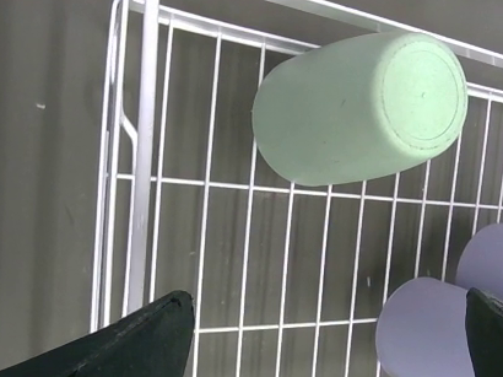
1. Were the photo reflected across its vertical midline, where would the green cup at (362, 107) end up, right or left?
Left
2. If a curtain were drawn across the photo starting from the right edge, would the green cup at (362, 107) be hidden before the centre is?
Yes
